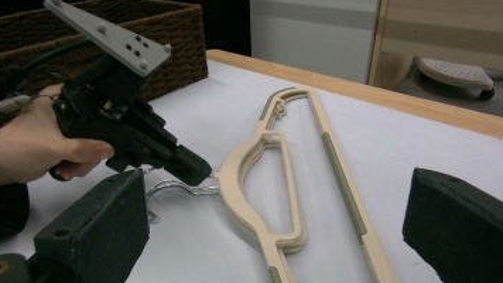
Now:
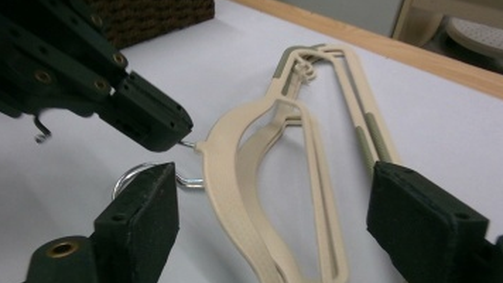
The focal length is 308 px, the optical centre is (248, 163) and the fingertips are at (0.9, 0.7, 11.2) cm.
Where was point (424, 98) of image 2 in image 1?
[368, 120]
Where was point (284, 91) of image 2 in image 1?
[267, 126]
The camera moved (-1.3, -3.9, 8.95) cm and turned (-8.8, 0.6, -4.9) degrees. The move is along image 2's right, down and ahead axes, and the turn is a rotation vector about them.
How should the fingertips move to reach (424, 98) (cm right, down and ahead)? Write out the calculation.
Same point in image 1: (368, 120)
Lens distortion: small
Corrected for the turn = (368, 120) rotated by (8.8, -0.6, 4.9) degrees = (373, 81)
Shift in x = 373 - 424 = -51 px
Pixels from centre = 373 - 248 = 125 px
Depth = (focal length * move right - pixels from centre * move ahead) / shift = (308 * (-1.3) - 125 * 8.95) / (-51) = (-400.4 - 1118.75) / (-51) = -1519.15 / (-51) = 29.8 cm
Right of the camera ~ 17.2 cm
Down from the camera ~ -6.4 cm
From the fingertips = (right, down, depth) - fingertips = (17.2, -6.4, 29.8) - (0.9, 0.7, 11.2) = (16.3, -7.1, 18.6) cm
Between the fingers? no
